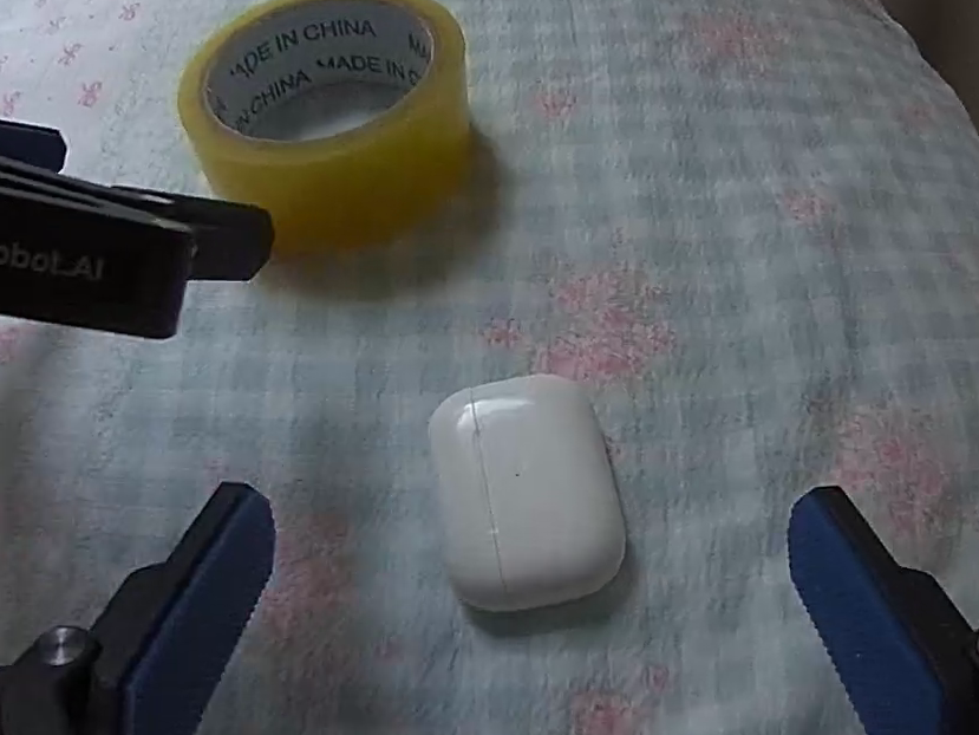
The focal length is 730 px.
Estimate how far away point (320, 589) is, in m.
0.168
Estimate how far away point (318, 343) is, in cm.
20.6
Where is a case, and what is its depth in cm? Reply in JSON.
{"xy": [526, 493], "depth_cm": 16.8}
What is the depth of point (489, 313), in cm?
21.2
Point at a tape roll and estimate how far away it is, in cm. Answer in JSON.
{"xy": [337, 180], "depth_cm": 20.1}
